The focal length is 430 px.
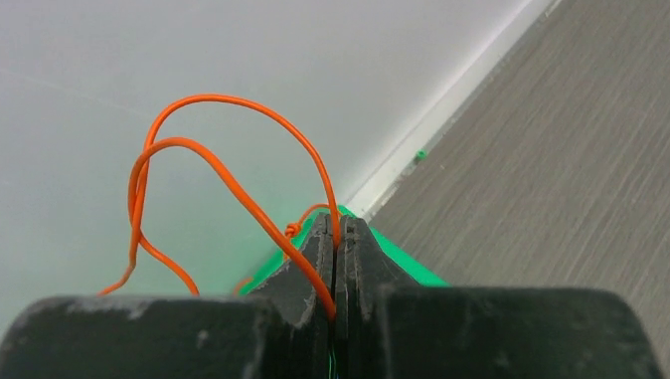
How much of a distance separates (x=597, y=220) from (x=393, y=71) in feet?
0.691

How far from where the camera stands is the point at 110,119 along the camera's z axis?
20.7cm

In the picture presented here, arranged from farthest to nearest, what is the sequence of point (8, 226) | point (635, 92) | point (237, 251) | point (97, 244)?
point (635, 92) → point (237, 251) → point (97, 244) → point (8, 226)

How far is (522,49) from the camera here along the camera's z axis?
0.453 m

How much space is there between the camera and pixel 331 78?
0.309 meters

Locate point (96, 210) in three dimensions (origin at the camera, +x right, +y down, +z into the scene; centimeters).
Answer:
(-12.3, 1.1, 22.6)

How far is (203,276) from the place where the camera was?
12.51 inches

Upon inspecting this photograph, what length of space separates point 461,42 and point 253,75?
0.870 feet

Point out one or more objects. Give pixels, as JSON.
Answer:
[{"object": "orange cable", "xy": [219, 97]}]

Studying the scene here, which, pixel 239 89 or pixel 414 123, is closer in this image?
pixel 239 89

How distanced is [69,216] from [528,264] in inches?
12.46

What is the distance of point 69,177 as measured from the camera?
0.206 metres

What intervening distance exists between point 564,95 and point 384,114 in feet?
0.606

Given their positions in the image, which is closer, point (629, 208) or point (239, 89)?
point (239, 89)

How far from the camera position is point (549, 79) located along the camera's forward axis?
0.425 metres

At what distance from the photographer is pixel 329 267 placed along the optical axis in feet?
0.320

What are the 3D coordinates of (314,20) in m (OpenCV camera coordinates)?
(-0.013, -0.107, 0.268)

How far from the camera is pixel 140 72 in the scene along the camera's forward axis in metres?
0.204
